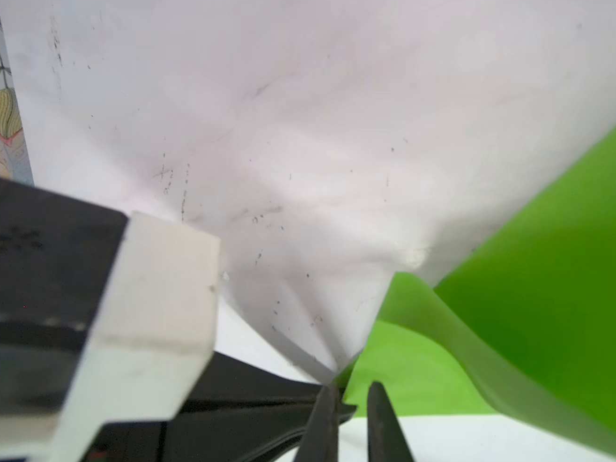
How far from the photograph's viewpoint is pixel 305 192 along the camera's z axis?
141 mm

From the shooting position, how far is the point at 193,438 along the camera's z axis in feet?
0.377

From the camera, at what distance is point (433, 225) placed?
4.08 inches

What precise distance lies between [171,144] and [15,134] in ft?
1.525

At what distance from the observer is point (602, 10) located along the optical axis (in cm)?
6.3

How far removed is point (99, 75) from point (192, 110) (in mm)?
131

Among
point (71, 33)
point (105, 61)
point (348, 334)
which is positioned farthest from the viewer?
point (71, 33)

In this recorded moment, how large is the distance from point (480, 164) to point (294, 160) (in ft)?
0.257

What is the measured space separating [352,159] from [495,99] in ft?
0.172

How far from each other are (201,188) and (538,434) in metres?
0.194

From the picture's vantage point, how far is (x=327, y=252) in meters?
0.142

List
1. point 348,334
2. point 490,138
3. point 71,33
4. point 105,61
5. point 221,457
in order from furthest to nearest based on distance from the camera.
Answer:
point 71,33 > point 105,61 > point 348,334 > point 221,457 > point 490,138

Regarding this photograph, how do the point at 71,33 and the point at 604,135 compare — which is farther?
the point at 71,33

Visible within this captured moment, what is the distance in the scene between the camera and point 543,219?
79 millimetres

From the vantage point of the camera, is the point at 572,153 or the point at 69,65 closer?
the point at 572,153

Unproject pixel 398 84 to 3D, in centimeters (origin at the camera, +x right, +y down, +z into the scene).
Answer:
(3.0, -4.6, 10.0)

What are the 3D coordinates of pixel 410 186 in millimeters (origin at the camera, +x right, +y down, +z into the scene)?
(36, -15, 106)

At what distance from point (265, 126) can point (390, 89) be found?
6.6 centimetres

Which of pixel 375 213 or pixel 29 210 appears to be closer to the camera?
pixel 29 210

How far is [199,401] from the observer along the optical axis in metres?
0.122

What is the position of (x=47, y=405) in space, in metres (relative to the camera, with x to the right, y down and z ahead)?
(-0.043, 0.027, 0.060)

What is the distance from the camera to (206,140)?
183mm

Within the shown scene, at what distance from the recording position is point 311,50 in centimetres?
12.1
